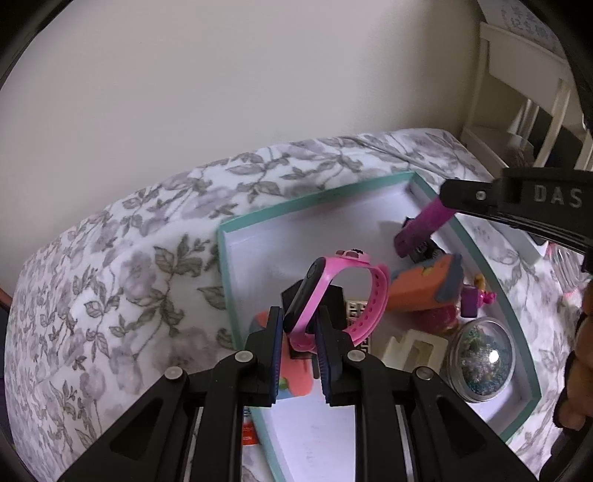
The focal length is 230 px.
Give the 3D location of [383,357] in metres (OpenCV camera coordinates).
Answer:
(0.057, 0.067, 0.130)

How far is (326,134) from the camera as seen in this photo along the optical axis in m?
0.347

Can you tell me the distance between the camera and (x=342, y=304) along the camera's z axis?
0.525 feet

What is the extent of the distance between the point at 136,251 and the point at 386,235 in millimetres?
299

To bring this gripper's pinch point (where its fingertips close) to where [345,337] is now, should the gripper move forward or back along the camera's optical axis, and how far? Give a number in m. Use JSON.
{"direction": "back", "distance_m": 0.039}

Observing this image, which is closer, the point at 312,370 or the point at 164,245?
the point at 312,370

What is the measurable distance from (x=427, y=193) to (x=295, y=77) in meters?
0.247

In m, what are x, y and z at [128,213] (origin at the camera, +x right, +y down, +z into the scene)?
(-0.275, -0.067, 0.296)

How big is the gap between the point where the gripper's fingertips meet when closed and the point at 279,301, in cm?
6.4

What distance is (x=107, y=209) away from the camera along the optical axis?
12.53 inches

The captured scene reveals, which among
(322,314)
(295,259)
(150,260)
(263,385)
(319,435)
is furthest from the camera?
(150,260)

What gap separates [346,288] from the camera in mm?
192

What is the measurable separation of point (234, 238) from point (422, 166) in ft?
0.882

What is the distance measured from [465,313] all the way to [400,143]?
11.11 inches

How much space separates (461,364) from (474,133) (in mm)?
476

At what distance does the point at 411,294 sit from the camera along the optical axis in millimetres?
136

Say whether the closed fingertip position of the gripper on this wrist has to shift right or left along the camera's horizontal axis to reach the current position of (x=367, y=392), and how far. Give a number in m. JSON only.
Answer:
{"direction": "right", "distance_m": 0.022}

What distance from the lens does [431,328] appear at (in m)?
0.142

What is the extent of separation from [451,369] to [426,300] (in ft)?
0.198

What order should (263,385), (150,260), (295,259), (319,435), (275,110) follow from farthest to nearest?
(275,110) → (150,260) → (295,259) → (319,435) → (263,385)

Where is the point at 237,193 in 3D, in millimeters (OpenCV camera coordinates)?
(-75, -78, 276)

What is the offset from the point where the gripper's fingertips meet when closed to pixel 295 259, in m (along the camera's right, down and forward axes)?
(0.000, -0.030, 0.082)

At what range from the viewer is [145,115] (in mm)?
248

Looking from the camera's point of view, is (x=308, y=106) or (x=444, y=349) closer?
(x=444, y=349)

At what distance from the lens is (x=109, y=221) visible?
0.976ft

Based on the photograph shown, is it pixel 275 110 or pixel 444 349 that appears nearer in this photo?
pixel 444 349

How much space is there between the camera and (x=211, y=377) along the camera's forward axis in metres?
0.067
